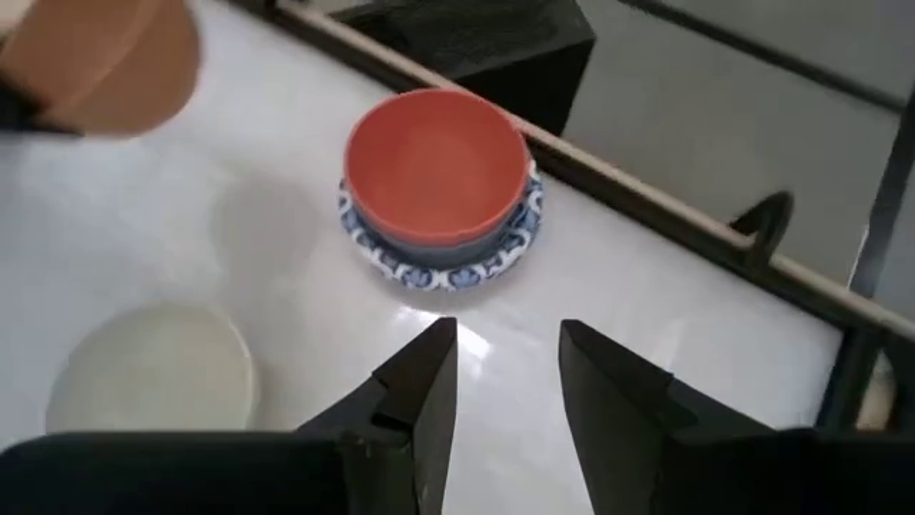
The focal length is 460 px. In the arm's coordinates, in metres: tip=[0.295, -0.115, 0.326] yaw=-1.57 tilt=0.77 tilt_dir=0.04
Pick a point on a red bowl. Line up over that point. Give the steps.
Red bowl: pixel (436, 150)
Going straight down, the gripper lands at: (487, 428)
Error right in the picture ≈ -0.045 m
Error up in the picture ≈ 0.236 m
Picture right, in the arm's axes = (cos(yaw), sin(yaw)) = (cos(-1.57), sin(-1.57)) = (0.001, -1.000)
Picture up, in the arm's axes = (-sin(yaw), cos(yaw)) = (1.000, 0.001)
Move = error right × picture right + error up × picture up = -0.045 × (0.001, -1.000) + 0.236 × (1.000, 0.001) = (0.236, 0.045) m
Goal = tip + move = (0.295, -0.115) + (0.236, 0.045) = (0.531, -0.070) m
Distance to move = √(0.236² + 0.045²) = 0.240 m
Already lined up (within 0.02 m)? 0.240 ≥ 0.02, so no
